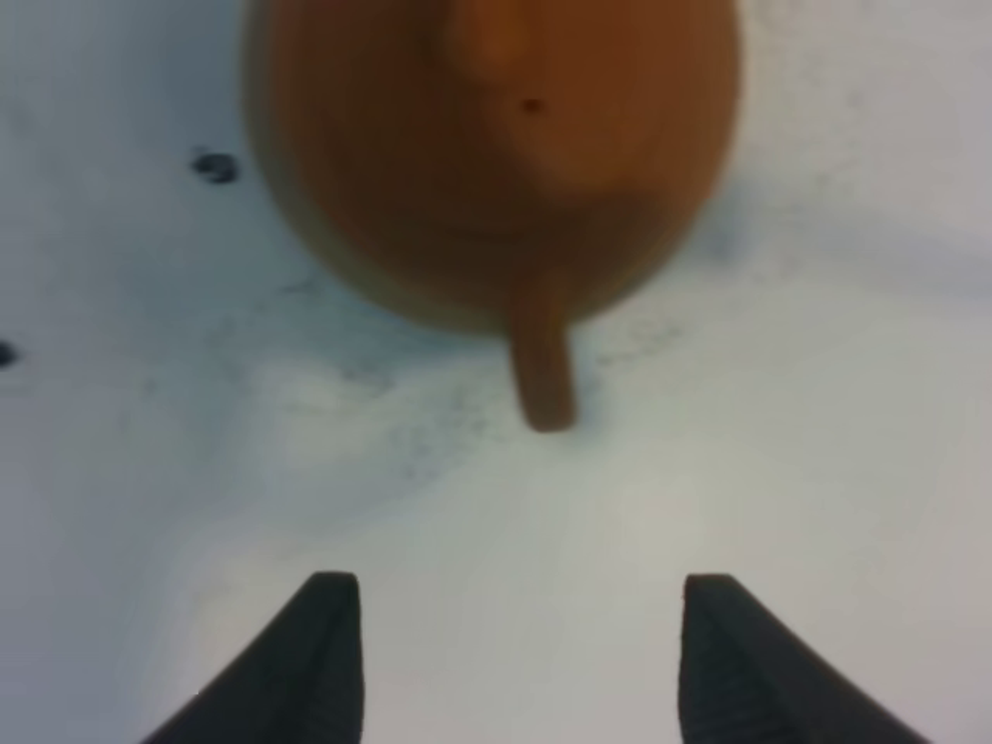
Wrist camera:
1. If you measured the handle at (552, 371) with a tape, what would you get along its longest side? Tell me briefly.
Lengthwise, the handle at (552, 371) comes in at around 3.8cm.
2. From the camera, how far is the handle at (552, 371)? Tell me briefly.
From the viewpoint of this photo, the handle at (552, 371) is 22.9cm away.
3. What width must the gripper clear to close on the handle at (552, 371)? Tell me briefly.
The real-world width of the handle at (552, 371) is close to 1.4cm.
